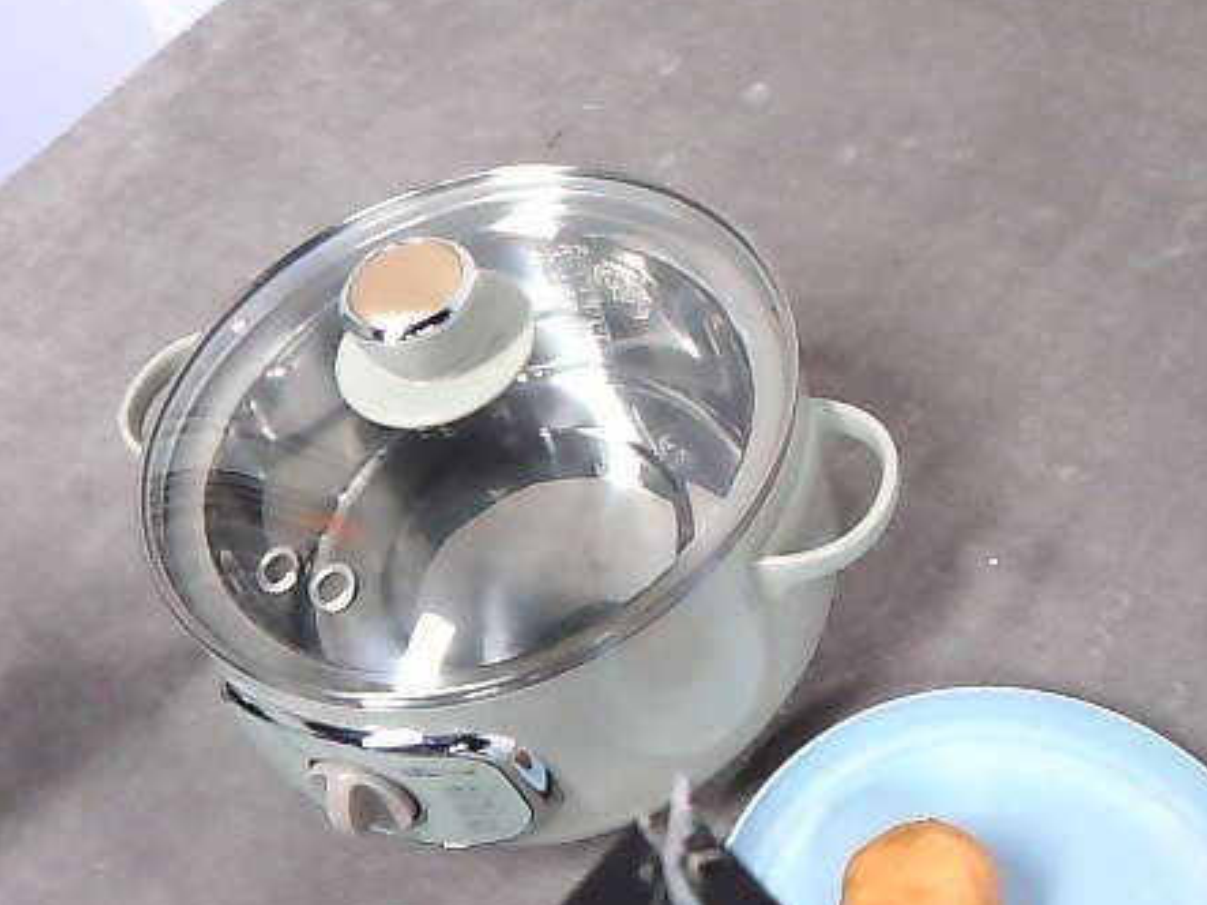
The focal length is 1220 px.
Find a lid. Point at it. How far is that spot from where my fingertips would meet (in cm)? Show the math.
Where the fingertips would meet: at (669, 849), depth ≈ 13.4 cm
Lid: at (440, 358), depth ≈ 39.8 cm
Forward = object depth - fingertip depth = 39.8 - 13.4 = 26.4 cm
Right of the fingertips ≈ -7.5 cm
Down from the fingertips ≈ -10.8 cm
Total distance = √(forward² + right² + down²) = √(26.4² + (-7.5)² + (-10.8)²) = 29.5 cm
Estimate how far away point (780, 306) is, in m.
0.43
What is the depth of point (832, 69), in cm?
71.0
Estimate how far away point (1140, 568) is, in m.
0.50
